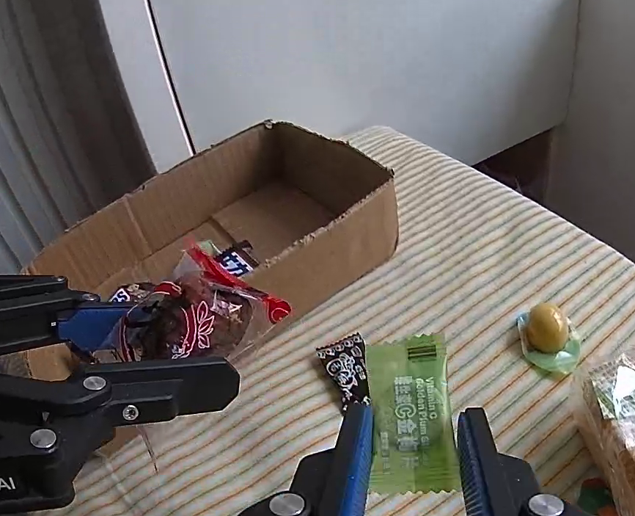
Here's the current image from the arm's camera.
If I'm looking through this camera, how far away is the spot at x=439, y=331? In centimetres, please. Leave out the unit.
26.4

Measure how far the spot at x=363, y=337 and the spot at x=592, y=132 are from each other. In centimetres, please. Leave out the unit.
63.4

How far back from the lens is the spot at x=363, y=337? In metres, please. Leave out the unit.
0.273

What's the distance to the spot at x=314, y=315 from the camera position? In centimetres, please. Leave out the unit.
29.3

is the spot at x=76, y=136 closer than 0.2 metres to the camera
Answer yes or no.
no

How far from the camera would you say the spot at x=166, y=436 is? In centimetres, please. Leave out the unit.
24.5

